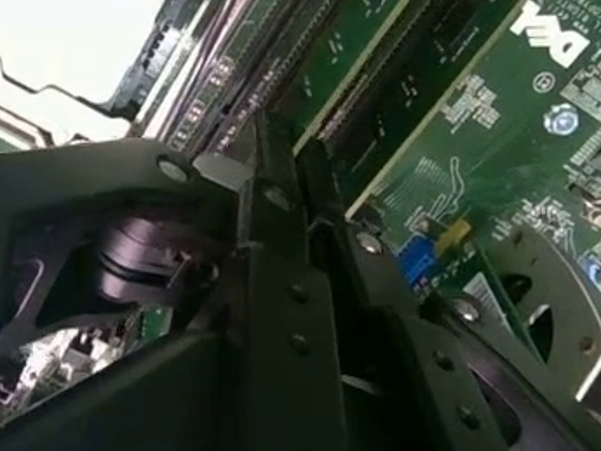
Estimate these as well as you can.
depth of point 305,89: 164 mm
farther from camera (point 403,44 vs point 112,262): point 403,44
measured depth of point 533,246: 163 mm
